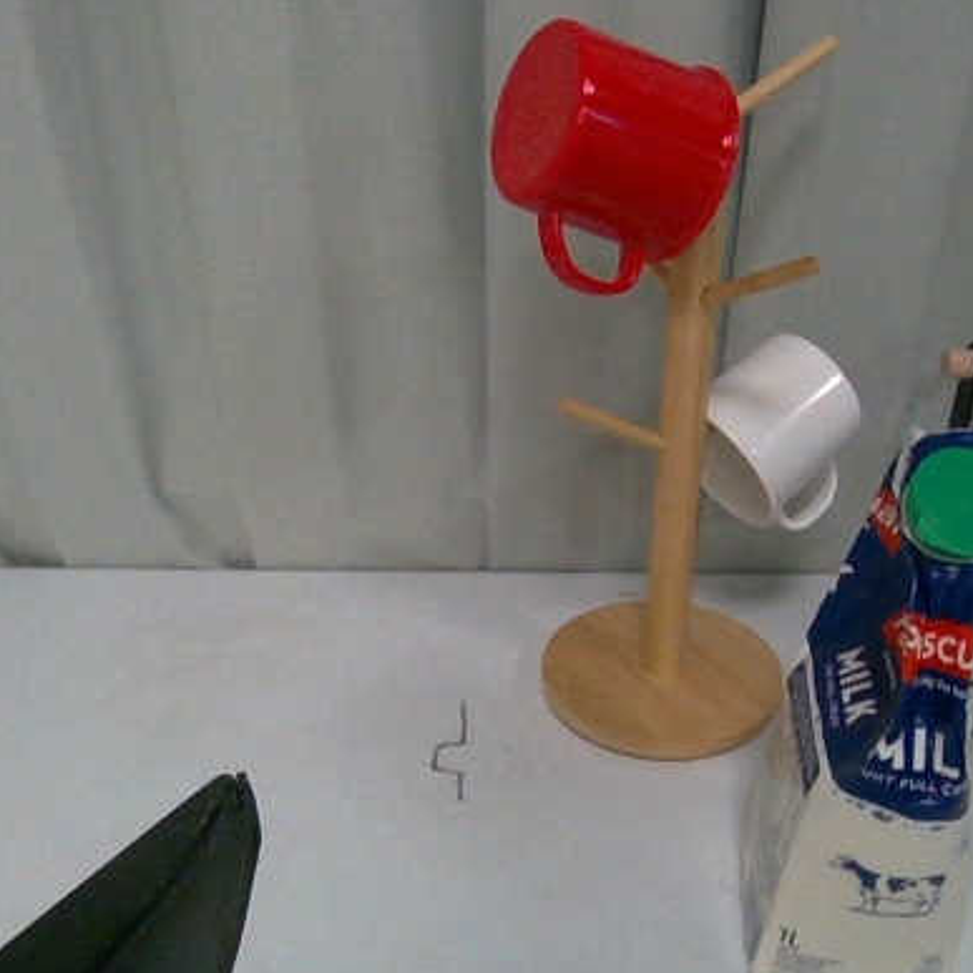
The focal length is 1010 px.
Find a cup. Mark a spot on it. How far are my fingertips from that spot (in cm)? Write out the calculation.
Where the fingertips would meet: at (645, 785), depth: about 10.2 cm
Cup: at (612, 137), depth: about 34.3 cm
Ahead = object depth - fingertip depth = 34.3 - 10.2 = 24.1 cm
Right of the fingertips: about 1.0 cm
Down from the fingertips: about -17.1 cm
Straight-line distance = sqrt(ahead^2 + right^2 + down^2) = sqrt(24.1^2 + 1.0^2 + (-17.1)^2) = 29.6 cm
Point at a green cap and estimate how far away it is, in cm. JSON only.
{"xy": [964, 501], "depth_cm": 27.8}
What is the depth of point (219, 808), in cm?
9.1
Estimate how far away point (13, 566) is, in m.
0.631
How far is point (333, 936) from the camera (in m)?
0.394
